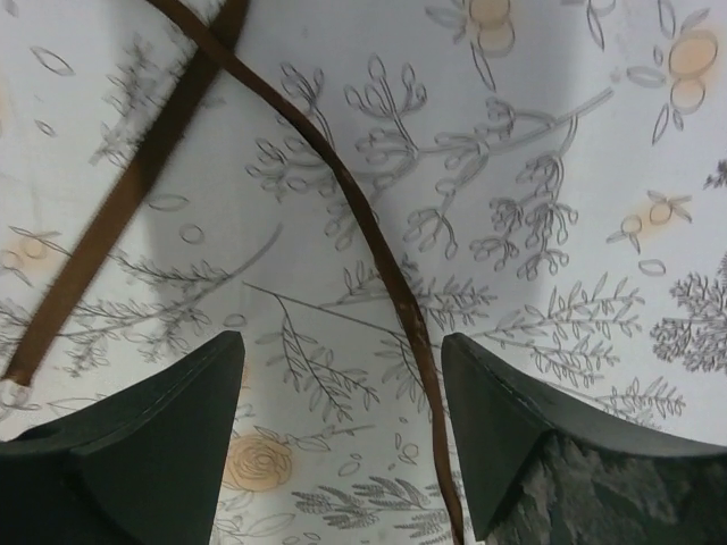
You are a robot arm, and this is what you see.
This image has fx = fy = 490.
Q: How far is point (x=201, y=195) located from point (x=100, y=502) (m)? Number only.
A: 0.096
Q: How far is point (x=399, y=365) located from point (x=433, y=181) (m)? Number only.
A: 0.062
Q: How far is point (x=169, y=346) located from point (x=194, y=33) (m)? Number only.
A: 0.094
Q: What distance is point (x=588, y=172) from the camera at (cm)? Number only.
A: 14.6
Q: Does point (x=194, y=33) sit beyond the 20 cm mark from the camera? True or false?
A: False.
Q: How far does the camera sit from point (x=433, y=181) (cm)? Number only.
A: 14.4
